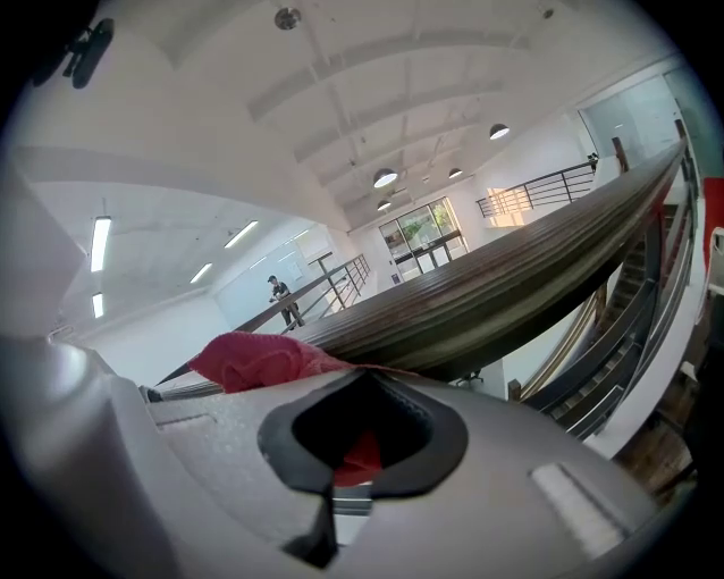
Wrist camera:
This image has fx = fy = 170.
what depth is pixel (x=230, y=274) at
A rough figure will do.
5.1m.

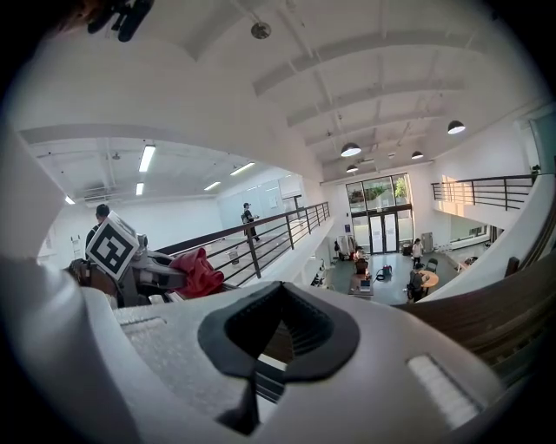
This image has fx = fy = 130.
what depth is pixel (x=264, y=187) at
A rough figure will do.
5.4m.

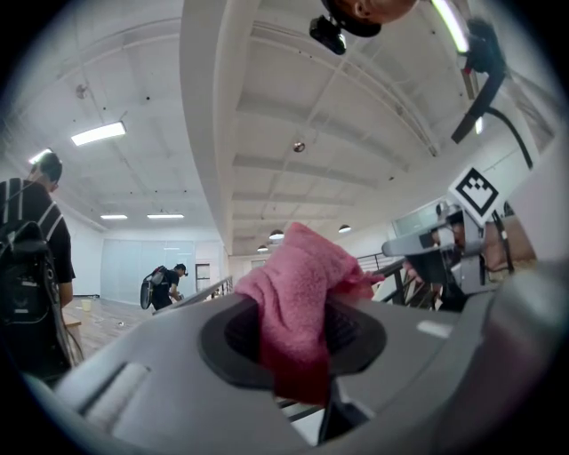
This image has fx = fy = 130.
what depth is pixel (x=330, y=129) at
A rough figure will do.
2.3m.

